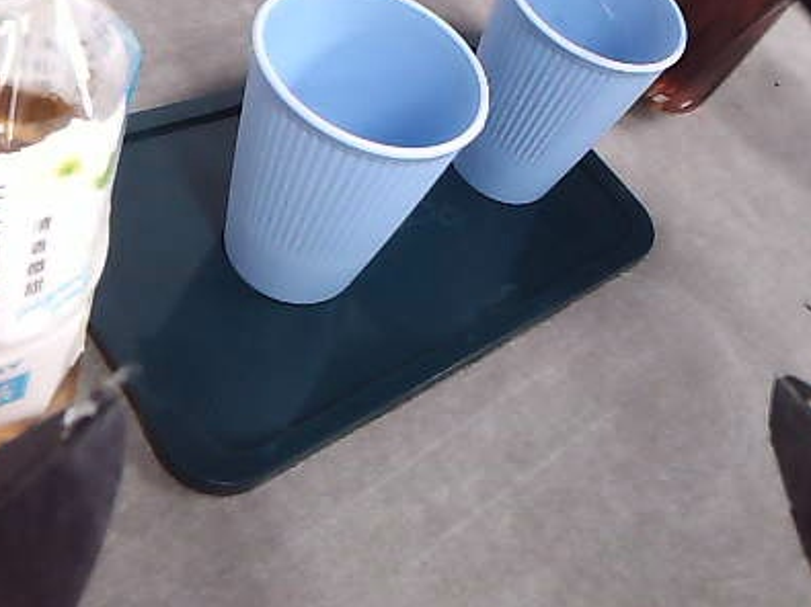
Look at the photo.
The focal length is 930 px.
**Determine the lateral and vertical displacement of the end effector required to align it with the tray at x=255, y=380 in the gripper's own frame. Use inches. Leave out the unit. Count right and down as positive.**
-2.9, 4.7

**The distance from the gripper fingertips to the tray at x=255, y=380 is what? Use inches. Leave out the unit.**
9.4

